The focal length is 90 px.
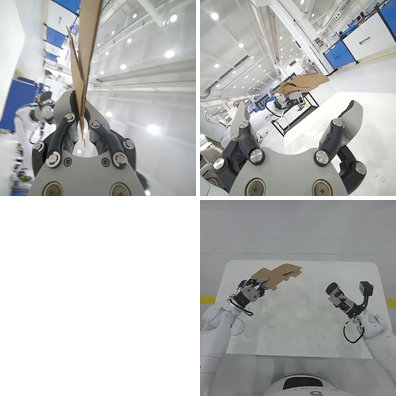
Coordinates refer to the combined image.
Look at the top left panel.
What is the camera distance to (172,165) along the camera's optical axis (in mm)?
3295

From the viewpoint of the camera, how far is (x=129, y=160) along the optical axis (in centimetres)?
6.8

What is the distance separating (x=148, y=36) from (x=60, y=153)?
5.281m

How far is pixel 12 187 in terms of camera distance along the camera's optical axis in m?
3.679

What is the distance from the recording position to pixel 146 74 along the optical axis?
4.834 metres

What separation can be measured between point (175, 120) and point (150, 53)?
2.986 metres

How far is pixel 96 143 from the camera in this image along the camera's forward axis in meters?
0.090

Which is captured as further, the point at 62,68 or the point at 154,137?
the point at 62,68

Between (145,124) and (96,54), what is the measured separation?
565.6 centimetres

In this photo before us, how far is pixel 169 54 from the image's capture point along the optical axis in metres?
3.561

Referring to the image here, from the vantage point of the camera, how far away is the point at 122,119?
550.6 cm

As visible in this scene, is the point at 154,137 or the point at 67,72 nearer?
the point at 154,137

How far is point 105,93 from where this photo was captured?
22.561ft

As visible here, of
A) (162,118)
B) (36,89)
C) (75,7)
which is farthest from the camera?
(162,118)

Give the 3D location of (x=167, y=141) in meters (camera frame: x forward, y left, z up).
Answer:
(3.694, -2.820, -1.761)

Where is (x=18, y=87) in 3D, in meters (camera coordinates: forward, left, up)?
(0.920, 0.940, 0.132)

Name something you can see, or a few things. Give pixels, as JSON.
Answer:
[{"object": "brown board", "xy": [86, 46]}]

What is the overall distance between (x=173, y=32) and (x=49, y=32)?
4.994 meters
